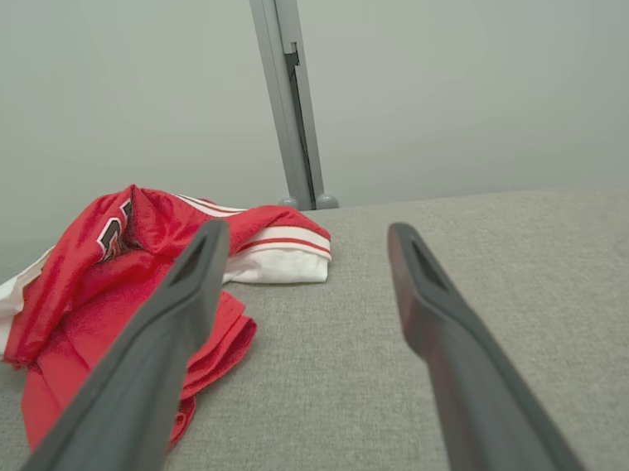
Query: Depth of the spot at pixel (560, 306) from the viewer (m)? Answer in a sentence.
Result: The camera is separated from the spot at pixel (560, 306) by 0.248 m.
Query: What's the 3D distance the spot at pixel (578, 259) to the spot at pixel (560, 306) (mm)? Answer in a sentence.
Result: The 3D distance between the spot at pixel (578, 259) and the spot at pixel (560, 306) comes to 58 mm.
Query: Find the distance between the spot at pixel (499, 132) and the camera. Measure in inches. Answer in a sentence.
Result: The spot at pixel (499, 132) sits 24.4 in from the camera.
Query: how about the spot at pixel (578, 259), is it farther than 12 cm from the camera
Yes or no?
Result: Yes
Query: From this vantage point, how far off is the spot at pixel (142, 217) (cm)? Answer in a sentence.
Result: From the lens, the spot at pixel (142, 217) is about 30.0 cm away.
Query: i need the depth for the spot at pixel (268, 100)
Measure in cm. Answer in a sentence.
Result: The spot at pixel (268, 100) is at a depth of 63.2 cm.
